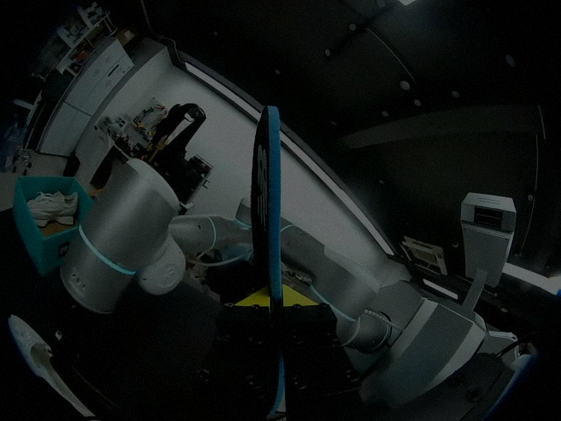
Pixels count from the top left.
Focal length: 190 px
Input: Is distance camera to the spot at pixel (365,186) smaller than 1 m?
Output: no
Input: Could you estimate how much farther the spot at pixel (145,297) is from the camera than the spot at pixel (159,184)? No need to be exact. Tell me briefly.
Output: Estimated 0.3 m.
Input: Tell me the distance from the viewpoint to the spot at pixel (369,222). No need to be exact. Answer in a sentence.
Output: The depth is 3.5 m.
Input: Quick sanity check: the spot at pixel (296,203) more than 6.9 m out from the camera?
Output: no
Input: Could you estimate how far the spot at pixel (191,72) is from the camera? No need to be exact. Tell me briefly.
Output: 2.2 m or so.
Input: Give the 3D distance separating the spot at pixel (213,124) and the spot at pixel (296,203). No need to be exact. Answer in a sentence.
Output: I get 2.0 m.
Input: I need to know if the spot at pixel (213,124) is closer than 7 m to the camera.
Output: yes
